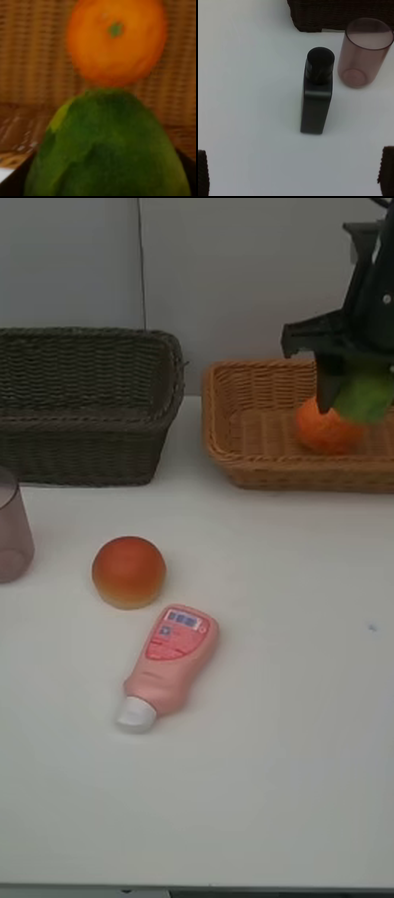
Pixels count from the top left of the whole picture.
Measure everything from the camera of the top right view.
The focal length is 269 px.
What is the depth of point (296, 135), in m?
0.384
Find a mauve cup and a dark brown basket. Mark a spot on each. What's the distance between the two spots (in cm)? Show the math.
Mauve cup: at (364, 50), depth ≈ 36.1 cm
Dark brown basket: at (351, 5), depth ≈ 44.5 cm
Offset in the image plane ≈ 8.7 cm
Depth offset = 44.5 − 36.1 = 8.4 cm
Straight-line distance = √(offset in the image plane² + depth offset²) = √(8.7² + 8.4²) = 12.1 cm
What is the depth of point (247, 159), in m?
0.361
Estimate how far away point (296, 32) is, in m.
0.510
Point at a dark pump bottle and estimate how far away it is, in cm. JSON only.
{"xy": [317, 91], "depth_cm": 31.3}
